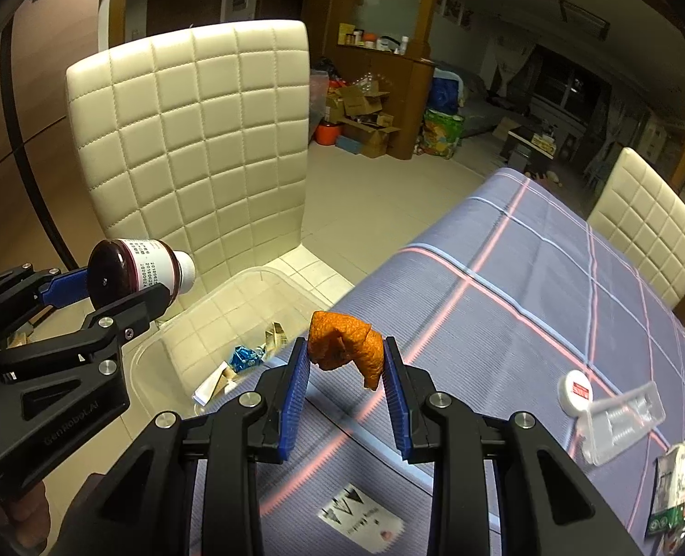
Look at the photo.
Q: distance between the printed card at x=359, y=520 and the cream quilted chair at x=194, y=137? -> 45.8 cm.
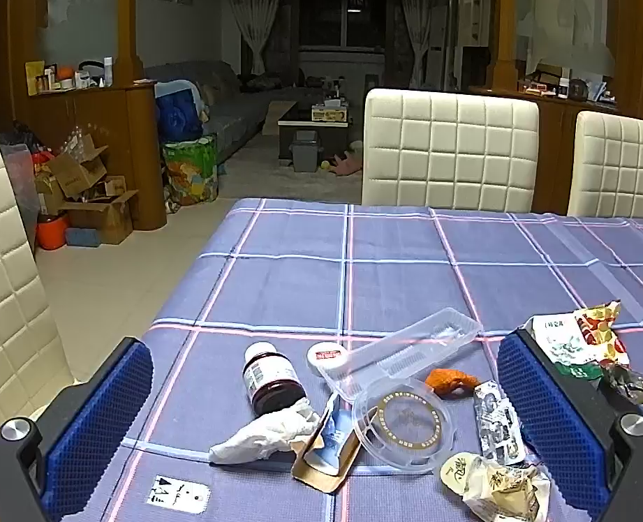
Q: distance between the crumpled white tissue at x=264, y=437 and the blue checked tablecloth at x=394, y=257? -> 37.0 cm.
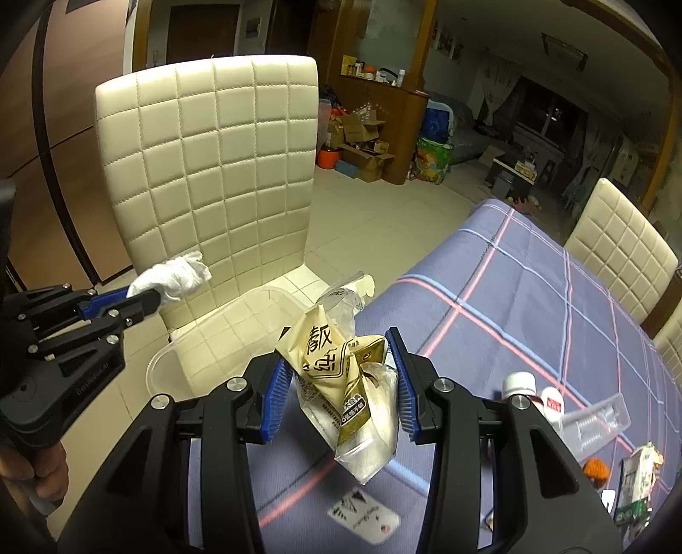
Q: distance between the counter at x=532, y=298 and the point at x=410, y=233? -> 148.4 cm.
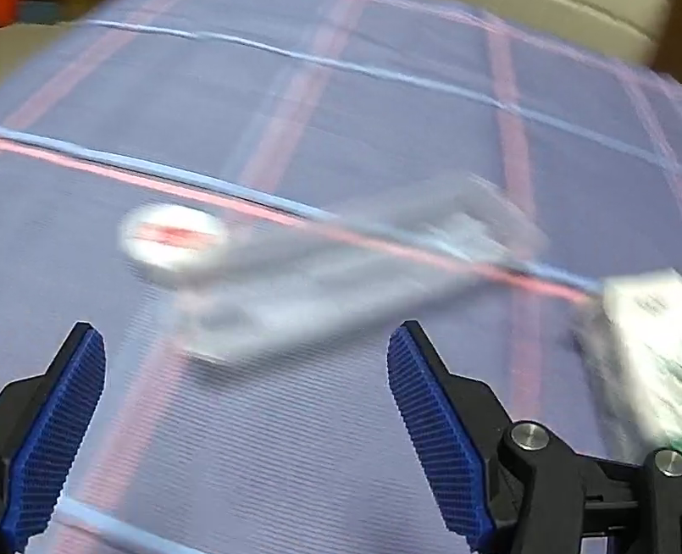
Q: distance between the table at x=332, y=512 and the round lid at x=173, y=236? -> 13.3 cm.
